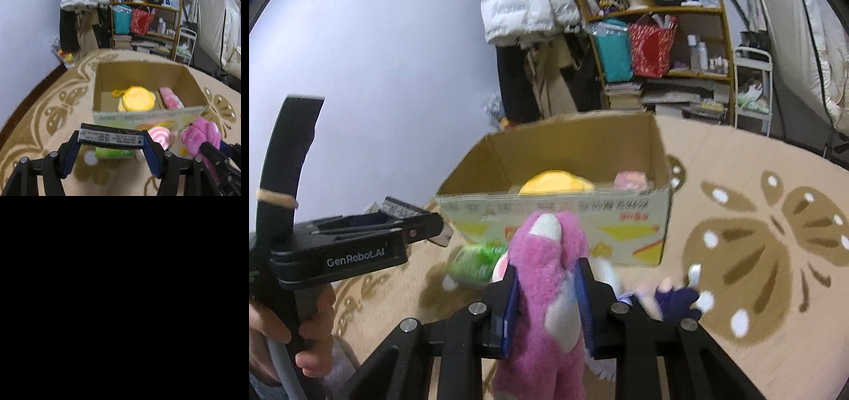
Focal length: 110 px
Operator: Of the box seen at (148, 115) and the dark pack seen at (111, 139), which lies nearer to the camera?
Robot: the dark pack
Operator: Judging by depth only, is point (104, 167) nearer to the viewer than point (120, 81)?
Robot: yes
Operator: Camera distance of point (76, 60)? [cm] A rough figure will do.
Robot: approx. 110 cm
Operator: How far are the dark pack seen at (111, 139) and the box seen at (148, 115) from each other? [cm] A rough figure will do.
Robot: approx. 10 cm
